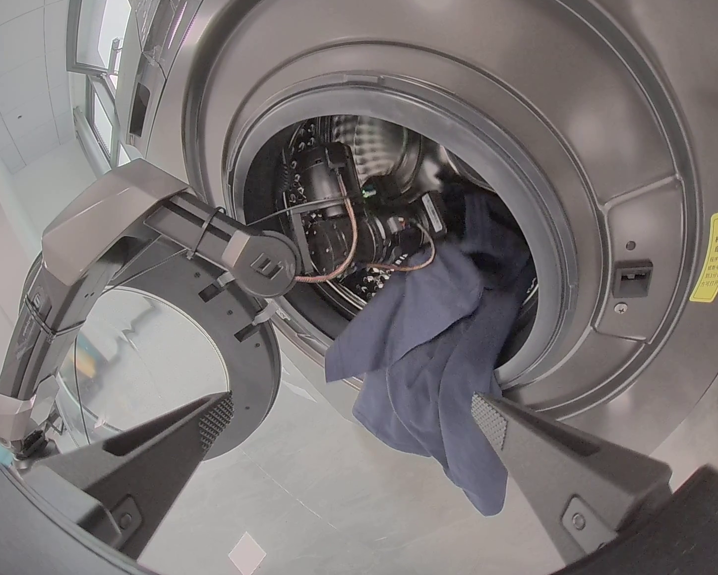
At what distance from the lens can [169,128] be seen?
19.8 cm

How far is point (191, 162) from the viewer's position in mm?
227

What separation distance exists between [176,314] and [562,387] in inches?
16.80

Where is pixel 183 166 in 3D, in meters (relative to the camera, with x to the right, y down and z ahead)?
(-0.201, -0.136, 0.236)

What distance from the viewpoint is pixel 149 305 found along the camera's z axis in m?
0.272

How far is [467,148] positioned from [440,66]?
0.130 ft

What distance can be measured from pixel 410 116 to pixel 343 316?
0.305 metres

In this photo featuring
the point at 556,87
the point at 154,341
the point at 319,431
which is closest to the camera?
the point at 556,87

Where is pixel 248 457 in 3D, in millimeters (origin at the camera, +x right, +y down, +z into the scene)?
(-318, 511, 652)

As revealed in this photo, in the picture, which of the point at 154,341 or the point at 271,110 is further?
the point at 154,341

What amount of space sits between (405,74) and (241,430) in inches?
20.37

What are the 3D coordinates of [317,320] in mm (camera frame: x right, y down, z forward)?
(-56, 46, 351)

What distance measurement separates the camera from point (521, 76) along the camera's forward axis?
0.075m

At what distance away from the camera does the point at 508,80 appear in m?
0.079

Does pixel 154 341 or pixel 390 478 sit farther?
pixel 390 478

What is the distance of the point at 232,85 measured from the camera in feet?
0.466

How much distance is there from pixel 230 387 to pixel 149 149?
36.7 centimetres

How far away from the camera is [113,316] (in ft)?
0.786

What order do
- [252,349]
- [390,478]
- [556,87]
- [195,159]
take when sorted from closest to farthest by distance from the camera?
[556,87] < [195,159] < [252,349] < [390,478]

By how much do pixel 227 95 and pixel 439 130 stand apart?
0.164m

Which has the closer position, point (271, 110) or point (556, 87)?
point (556, 87)

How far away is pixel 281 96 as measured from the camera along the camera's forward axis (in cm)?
13.1

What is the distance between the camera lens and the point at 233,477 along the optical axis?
0.606 metres
